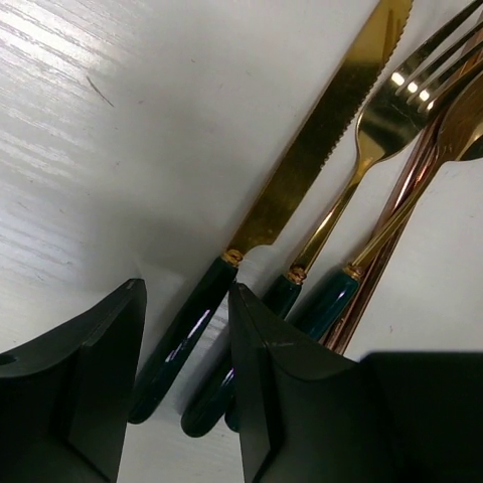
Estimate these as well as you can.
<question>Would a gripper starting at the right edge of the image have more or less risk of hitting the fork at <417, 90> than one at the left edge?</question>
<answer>More.</answer>
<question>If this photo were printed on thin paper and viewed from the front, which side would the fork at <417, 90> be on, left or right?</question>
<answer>Right.</answer>
